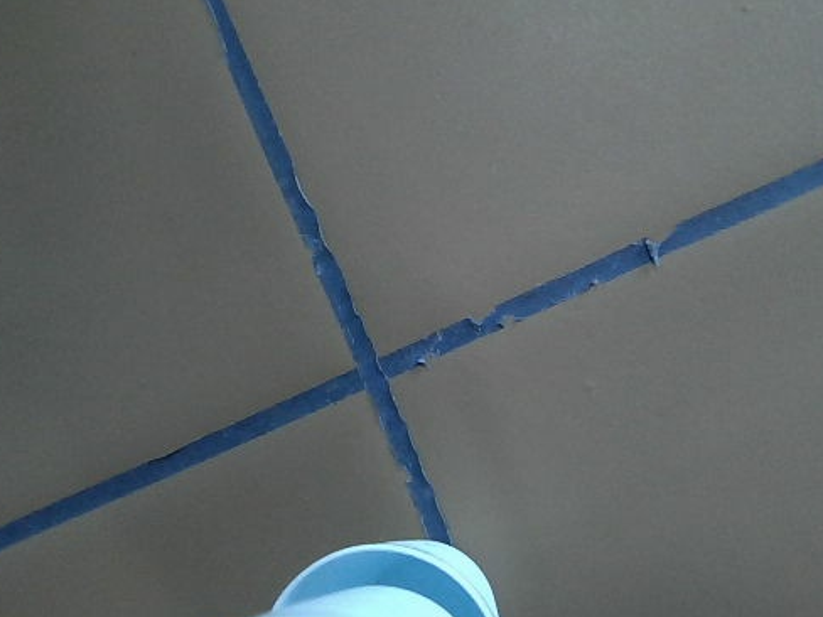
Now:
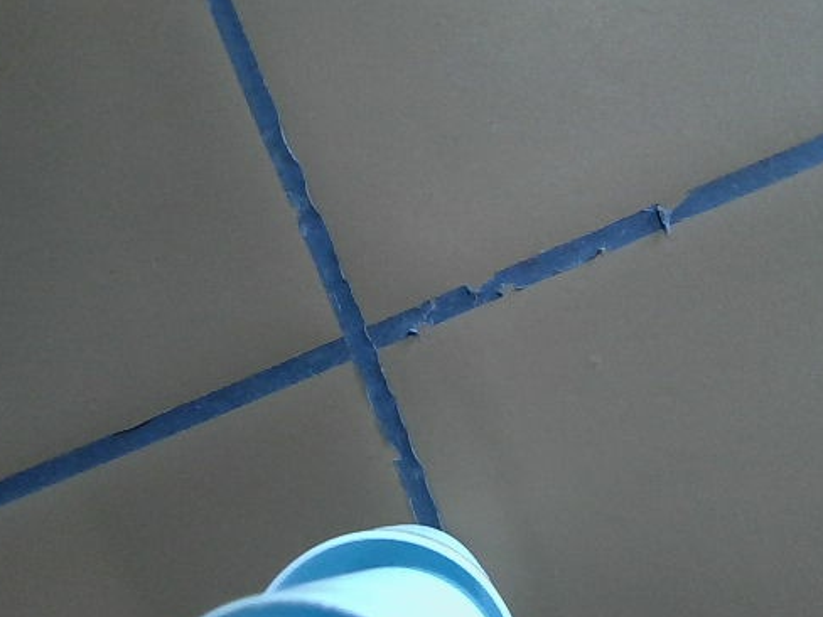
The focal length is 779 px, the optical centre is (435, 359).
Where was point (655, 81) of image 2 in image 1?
[642, 123]
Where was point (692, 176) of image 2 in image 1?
[678, 211]
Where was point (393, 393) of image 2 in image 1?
[404, 420]
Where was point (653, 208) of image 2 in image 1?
[642, 242]
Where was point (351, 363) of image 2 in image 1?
[364, 392]
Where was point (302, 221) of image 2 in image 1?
[317, 261]
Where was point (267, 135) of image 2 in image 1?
[282, 182]
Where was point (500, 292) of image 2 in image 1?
[501, 324]
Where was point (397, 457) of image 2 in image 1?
[409, 479]
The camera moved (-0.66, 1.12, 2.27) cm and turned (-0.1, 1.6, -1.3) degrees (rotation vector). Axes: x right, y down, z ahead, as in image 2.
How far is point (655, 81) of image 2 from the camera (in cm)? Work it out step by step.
In image 1: (642, 123)
Lens distortion: small
Corrected for the turn = (642, 123) rotated by (0.1, -1.6, 1.3) degrees = (624, 128)
Parallax in y = 128 - 81 = 47 px
Pixels from centre = 128 - 359 = -231 px
Depth = (focal length * move down - pixels from centre * move ahead) / parallax = (779 * 1.12 - (-231) * 2.27) / 47 = (872.48 - (-524.37)) / 47 = 1396.85 / 47 = 29.7 cm
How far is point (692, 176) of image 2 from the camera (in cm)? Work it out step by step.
In image 1: (678, 211)
Lens distortion: small
Corrected for the turn = (678, 211) rotated by (0.1, -1.6, 1.3) degrees = (658, 216)
Parallax in y = 216 - 176 = 40 px
Pixels from centre = 216 - 359 = -143 px
Depth = (focal length * move down - pixels from centre * move ahead) / parallax = (779 * 1.12 - (-143) * 2.27) / 40 = (872.48 - (-324.61)) / 40 = 1197.09 / 40 = 29.9 cm
